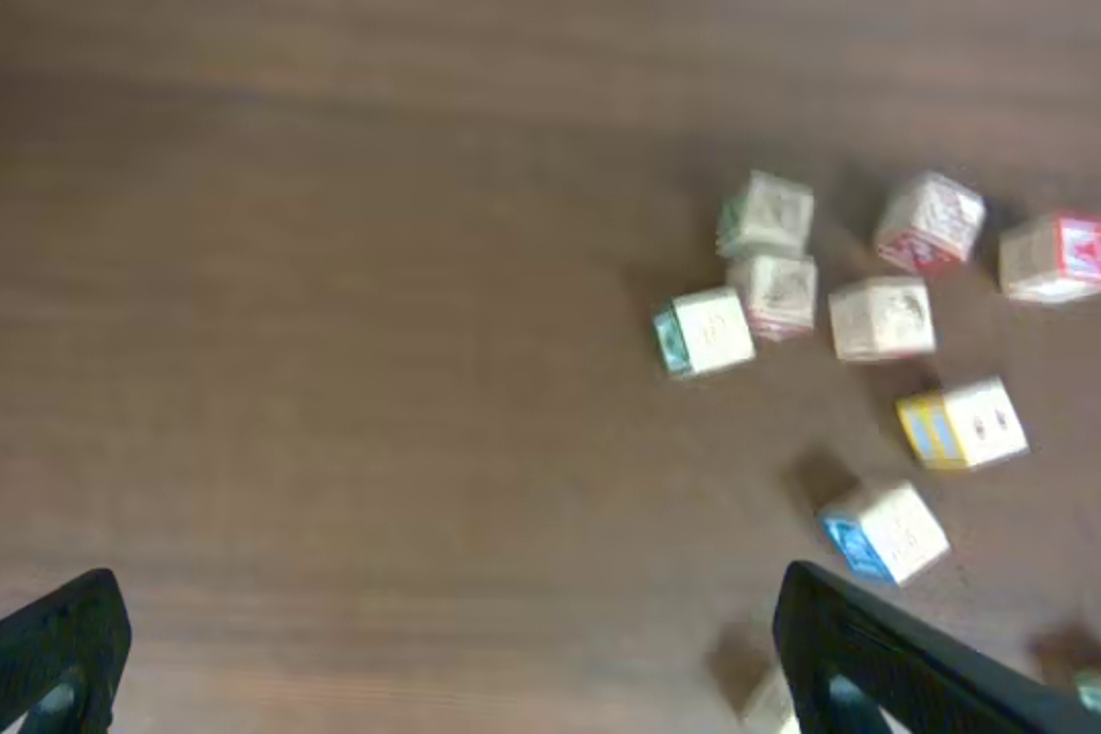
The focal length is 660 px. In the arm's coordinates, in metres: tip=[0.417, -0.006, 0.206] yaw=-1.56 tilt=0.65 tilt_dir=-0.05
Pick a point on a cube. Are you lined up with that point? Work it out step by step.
Cube: at (965, 431)
Where the gripper would land, going straight down: (432, 530)
Error right in the image ≈ 0.240 m
Error up in the image ≈ 0.045 m
Image right, in the arm's axes = (cos(yaw), sin(yaw)) = (cos(-1.56), sin(-1.56)) = (0.011, -1.000)
Image up, in the arm's axes = (-sin(yaw), cos(yaw)) = (1.000, 0.011)
Move = error right × image right + error up × image up = 0.240 × (0.011, -1.000) + 0.045 × (1.000, 0.011) = (0.048, -0.240) m
Target = tip + move = (0.417, -0.006) + (0.048, -0.240) = (0.465, -0.246) m
Length of the move = √(0.048² + (-0.240)²) = 0.245 m
Lined up (within 0.02 m)? 0.245 ≥ 0.02, so no
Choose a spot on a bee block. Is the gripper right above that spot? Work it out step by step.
Bee block: at (702, 327)
Where the gripper would land, going straight down: (432, 530)
Error right in the image ≈ 0.120 m
Error up in the image ≈ 0.091 m
Image right, in the arm's axes = (cos(yaw), sin(yaw)) = (cos(-1.56), sin(-1.56)) = (0.011, -1.000)
Image up, in the arm's axes = (-sin(yaw), cos(yaw)) = (1.000, 0.011)
Move = error right × image right + error up × image up = 0.120 × (0.011, -1.000) + 0.091 × (1.000, 0.011) = (0.092, -0.119) m
Target = tip + move = (0.417, -0.006) + (0.092, -0.119) = (0.509, -0.125) m
Length of the move = √(0.092² + (-0.119)²) = 0.150 m
Lined up (within 0.02 m)? 0.150 ≥ 0.02, so no
